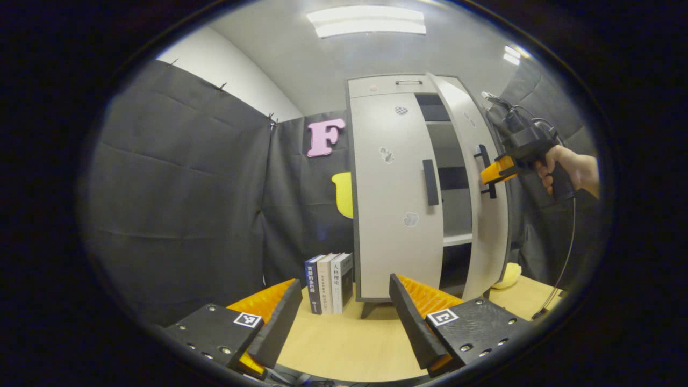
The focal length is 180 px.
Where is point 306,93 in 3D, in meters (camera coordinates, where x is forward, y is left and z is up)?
(2.478, 0.646, 2.046)

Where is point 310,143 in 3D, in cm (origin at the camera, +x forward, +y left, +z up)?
(125.4, 25.0, 46.5)

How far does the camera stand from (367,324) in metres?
0.459

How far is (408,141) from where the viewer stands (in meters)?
0.513

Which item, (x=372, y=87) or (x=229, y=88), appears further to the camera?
(x=229, y=88)

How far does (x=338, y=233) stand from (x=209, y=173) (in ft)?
3.010

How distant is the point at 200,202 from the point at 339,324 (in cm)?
94.7

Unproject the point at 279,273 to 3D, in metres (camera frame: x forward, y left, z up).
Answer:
(1.107, 0.476, -0.656)

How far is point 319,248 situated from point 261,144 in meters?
1.013

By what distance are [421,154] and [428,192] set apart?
0.482ft

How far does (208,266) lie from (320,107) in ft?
10.913

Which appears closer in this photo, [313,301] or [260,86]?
[313,301]

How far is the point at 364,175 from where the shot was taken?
1.783ft

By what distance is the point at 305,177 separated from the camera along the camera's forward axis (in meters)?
1.196

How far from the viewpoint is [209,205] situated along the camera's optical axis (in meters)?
0.758

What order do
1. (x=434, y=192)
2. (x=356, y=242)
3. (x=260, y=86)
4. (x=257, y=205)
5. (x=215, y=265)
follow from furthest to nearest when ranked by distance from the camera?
(x=260, y=86) > (x=257, y=205) > (x=215, y=265) > (x=356, y=242) > (x=434, y=192)

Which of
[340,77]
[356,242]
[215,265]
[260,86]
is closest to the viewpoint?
[356,242]

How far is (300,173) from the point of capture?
3.965ft

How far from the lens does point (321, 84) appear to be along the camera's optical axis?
225.7cm

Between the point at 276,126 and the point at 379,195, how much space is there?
4.309 feet

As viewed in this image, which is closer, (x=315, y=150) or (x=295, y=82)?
(x=315, y=150)

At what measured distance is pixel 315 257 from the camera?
65.8 centimetres

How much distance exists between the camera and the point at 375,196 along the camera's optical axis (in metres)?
0.523
